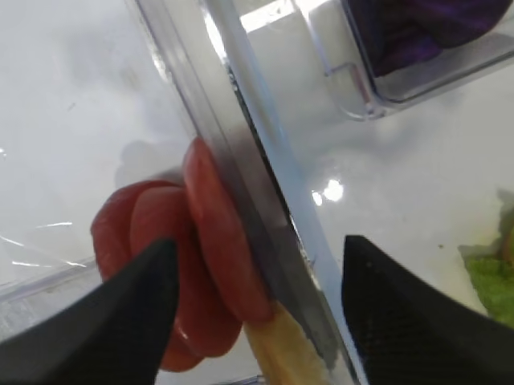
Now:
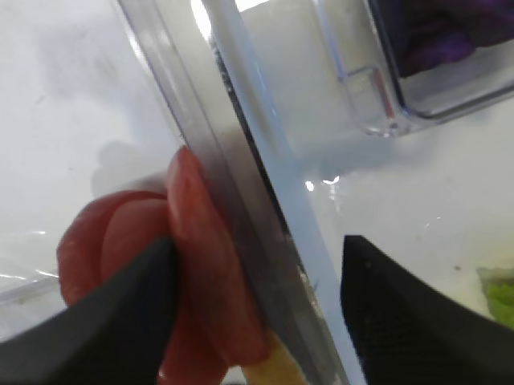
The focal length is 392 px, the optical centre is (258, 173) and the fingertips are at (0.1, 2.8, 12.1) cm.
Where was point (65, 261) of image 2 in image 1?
[100, 234]
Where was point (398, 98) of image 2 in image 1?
[372, 87]
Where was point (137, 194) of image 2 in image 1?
[157, 183]
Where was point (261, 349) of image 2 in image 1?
[267, 311]
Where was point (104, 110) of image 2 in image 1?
[127, 113]
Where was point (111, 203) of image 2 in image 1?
[135, 189]
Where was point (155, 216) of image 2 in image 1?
[175, 197]
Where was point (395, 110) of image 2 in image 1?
[371, 98]
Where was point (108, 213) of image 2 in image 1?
[134, 196]
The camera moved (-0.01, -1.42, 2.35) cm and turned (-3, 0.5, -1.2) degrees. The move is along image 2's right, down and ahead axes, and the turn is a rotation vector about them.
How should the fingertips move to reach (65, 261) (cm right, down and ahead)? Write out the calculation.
Same point in image 1: (100, 234)
Lens distortion: small
With the camera's turn undone = (100, 234) rotated by (3, -0.5, 1.2) degrees = (96, 210)
Disparity in y = 210 − 261 = -51 px
Pixels from centre = 210 − 173 = 37 px
Depth = (focal length × move down − pixels from centre × move ahead) / disparity = (392 × (-1.42) − 37 × 2.35) / (-51) = (-556.64 − 86.95) / (-51) = -643.59 / (-51) = 12.6 cm
Right of the camera = (x − centre x) × depth / focal length = (65 − 258) × 12.6 / 392 = -6.2 cm
Down from the camera = (y − centre y) × depth / focal length = (261 − 173) × 12.6 / 392 = 2.8 cm
Offset = (right, down, depth) − fingertips = (-6.2, 2.8, 12.6) − (0.1, 2.8, 12.1) = (-6.3, 0.0, 0.5) cm
Would the fingertips close on that exact spot? no
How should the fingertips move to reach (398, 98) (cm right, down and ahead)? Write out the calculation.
Same point in image 1: (372, 87)
Lens distortion: small
With the camera's turn undone = (372, 87) rotated by (3, -0.5, 1.2) degrees = (372, 68)
Disparity in y = 68 − 98 = -30 px
Pixels from centre = 68 − 173 = -105 px
Depth = (focal length × move down − pixels from centre × move ahead) / disparity = (392 × (-1.42) − (-105) × 2.35) / (-30) = (-556.64 − (-246.75)) / (-30) = -309.89 / (-30) = 10.3 cm
Right of the camera = (x − centre x) × depth / focal length = (398 − 258) × 10.3 / 392 = 3.7 cm
Down from the camera = (y − centre y) × depth / focal length = (98 − 173) × 10.3 / 392 = -2.0 cm
Offset = (right, down, depth) − fingertips = (3.7, -2.0, 10.3) − (0.1, 2.8, 12.1) = (3.6, -4.8, -1.8) cm
Would the fingertips close on that exact spot? no
